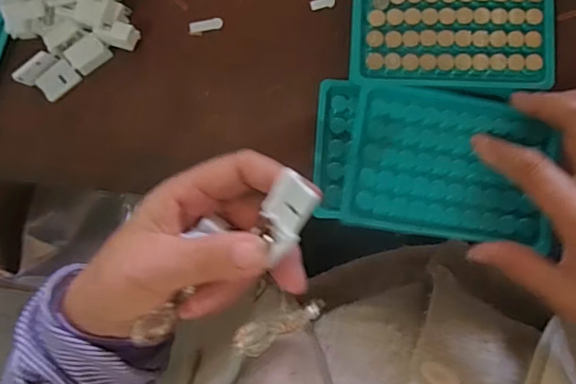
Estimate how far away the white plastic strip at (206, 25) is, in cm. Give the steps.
Edge pixels: (188, 30), (223, 22)
True span ≈ 2.6 cm
Span in pixels = √((223 − 188)² + (30 − 22)²) = 36 px
Focal length ≈ 490 px
Depth = focal length × true span / span in pixels = 490 × 2.6 / 36 = 35.4 cm
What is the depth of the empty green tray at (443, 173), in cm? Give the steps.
Edge pixels: (356, 128), (558, 160)
True span ≈ 13.2 cm
Span in pixels = √((558 − 356)² + (160 − 128)²) = 205 px
Depth = focal length × true span / span in pixels = 490 × 13.2 / 205 = 31.6 cm
